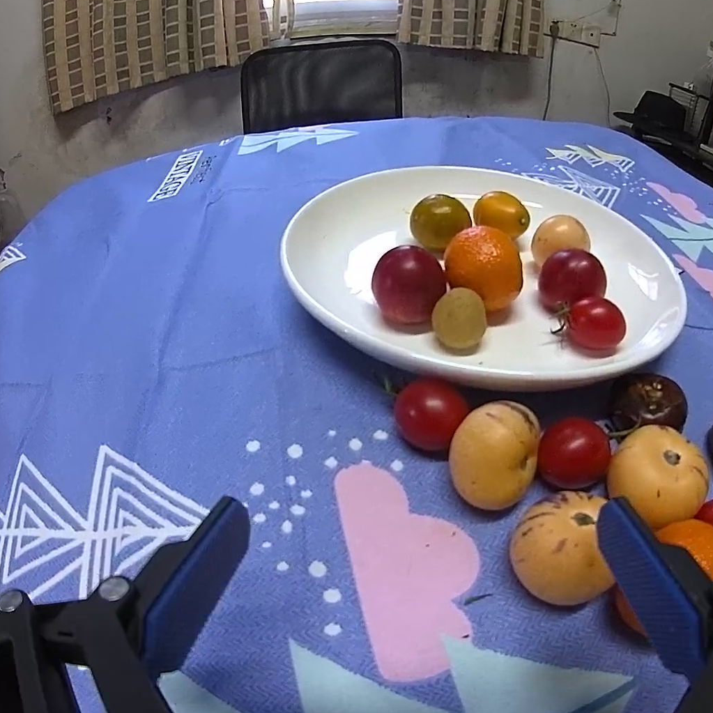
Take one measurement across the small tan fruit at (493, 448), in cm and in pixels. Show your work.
Real size ≈ 4.0 cm
Edge pixels: (486, 509), (499, 400)
Apparent size = sqrt((499 - 486)^2 + (509 - 400)^2) = 110 px
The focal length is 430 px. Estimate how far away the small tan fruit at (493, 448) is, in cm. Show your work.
Depth = focal length * real size / apparent size = 430 * 4.0 / 110 = 15.6 cm
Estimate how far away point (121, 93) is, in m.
0.837
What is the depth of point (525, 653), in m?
0.122
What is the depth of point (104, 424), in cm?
17.4
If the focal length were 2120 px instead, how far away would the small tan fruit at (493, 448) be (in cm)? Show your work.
Depth = focal length * real size / apparent size = 2120 * 4.0 / 110 = 77.1 cm
